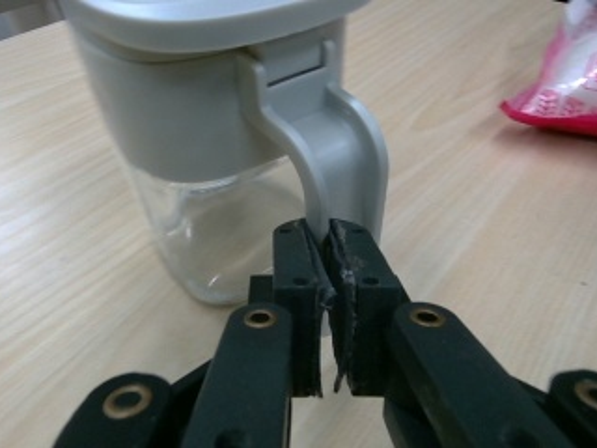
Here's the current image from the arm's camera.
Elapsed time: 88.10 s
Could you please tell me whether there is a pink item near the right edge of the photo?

Yes, there is a pink and white package near the right edge.

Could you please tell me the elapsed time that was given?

88.10 s

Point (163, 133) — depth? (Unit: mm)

96

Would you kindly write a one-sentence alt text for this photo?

A black robotic gripper reaches toward the gray handle of a clear container on a light wood-grain table.

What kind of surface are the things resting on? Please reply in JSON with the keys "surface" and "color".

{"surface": "wood-grain tabletop", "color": "light beige"}

